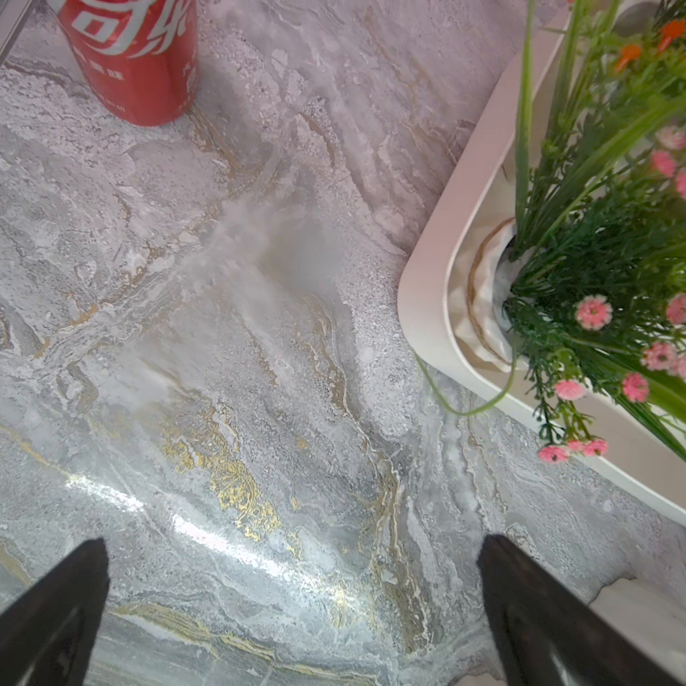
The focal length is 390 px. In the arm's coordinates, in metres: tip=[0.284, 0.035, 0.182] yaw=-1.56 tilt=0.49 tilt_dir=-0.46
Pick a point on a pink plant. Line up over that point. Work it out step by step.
Pink plant: pixel (591, 310)
Spot straight below the gripper: (237, 408)
Gap right in the image ~ 0.118 m
Gap up in the image ~ 0.057 m
Image right, in the arm's axes = (cos(yaw), sin(yaw)) = (cos(-1.56), sin(-1.56)) = (0.011, -1.000)
Image up, in the arm's axes = (-sin(yaw), cos(yaw)) = (1.000, 0.011)
Move = gap right * image right + gap up * image up = 0.118 * (0.011, -1.000) + 0.057 * (1.000, 0.011) = (0.058, -0.117) m
Goal = tip + move = (0.284, 0.035) + (0.058, -0.117) = (0.342, -0.082) m
Length of the move = sqrt(0.058**2 + (-0.117)**2) = 0.131 m
Lined up before the move (within 0.02 m)? 0.131 >= 0.02, so no
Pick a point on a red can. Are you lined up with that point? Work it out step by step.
Red can: pixel (134, 39)
Spot straight below the gripper: (237, 408)
Gap right in the image ~ -0.047 m
Gap up in the image ~ 0.164 m
Image right, in the arm's axes = (cos(yaw), sin(yaw)) = (cos(-1.56), sin(-1.56)) = (0.011, -1.000)
Image up, in the arm's axes = (-sin(yaw), cos(yaw)) = (1.000, 0.011)
Move = gap right * image right + gap up * image up = -0.047 * (0.011, -1.000) + 0.164 * (1.000, 0.011) = (0.163, 0.049) m
Goal = tip + move = (0.284, 0.035) + (0.163, 0.049) = (0.447, 0.084) m
Length of the move = sqrt(0.163**2 + 0.049**2) = 0.170 m
Lined up (within 0.02 m)? 0.170 >= 0.02, so no
